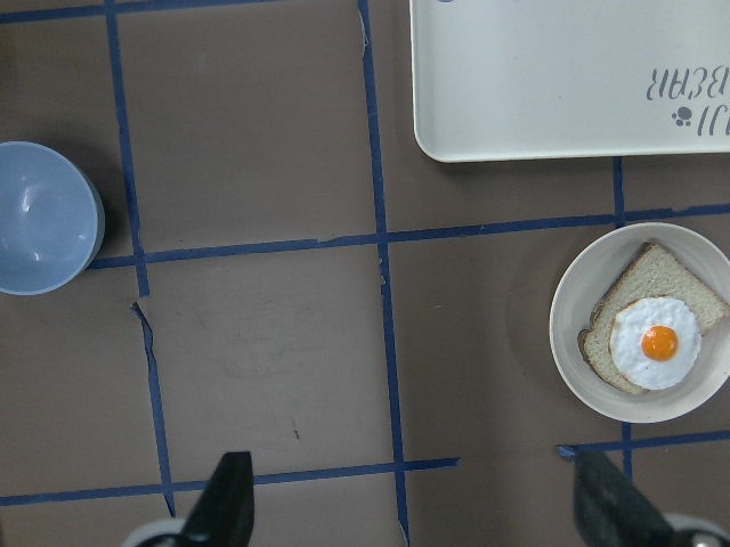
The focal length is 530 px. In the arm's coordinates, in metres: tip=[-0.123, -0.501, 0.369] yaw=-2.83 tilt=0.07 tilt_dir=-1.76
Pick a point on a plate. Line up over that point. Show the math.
Plate: pixel (586, 279)
Spot straight below the gripper: (370, 315)
Error right in the picture ≈ 0.216 m
Error up in the picture ≈ 0.031 m
Picture right, in the arm's axes = (cos(yaw), sin(yaw)) = (cos(-2.83), sin(-2.83)) = (-0.952, -0.307)
Picture up, in the arm's axes = (-sin(yaw), cos(yaw)) = (0.307, -0.952)
Move = error right · picture right + error up · picture up = 0.216 · (-0.952, -0.307) + 0.031 · (0.307, -0.952) = (-0.196, -0.096) m
Target = tip + move = (-0.123, -0.501) + (-0.196, -0.096) = (-0.319, -0.597) m
Distance to move = √((-0.196)² + (-0.096)²) = 0.218 m
Lined up before moving (within 0.02 m)? 0.218 ≥ 0.02, so no
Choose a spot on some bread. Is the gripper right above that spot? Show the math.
Bread: pixel (655, 274)
Spot straight below the gripper: (370, 315)
Error right in the picture ≈ 0.278 m
Error up in the picture ≈ 0.037 m
Picture right, in the arm's axes = (cos(yaw), sin(yaw)) = (cos(-2.83), sin(-2.83)) = (-0.952, -0.307)
Picture up, in the arm's axes = (-sin(yaw), cos(yaw)) = (0.307, -0.952)
Move = error right · picture right + error up · picture up = 0.278 · (-0.952, -0.307) + 0.037 · (0.307, -0.952) = (-0.253, -0.121) m
Target = tip + move = (-0.123, -0.501) + (-0.253, -0.121) = (-0.376, -0.622) m
Distance to move = √((-0.253)² + (-0.121)²) = 0.280 m
Lined up (within 0.02 m)? 0.280 ≥ 0.02, so no
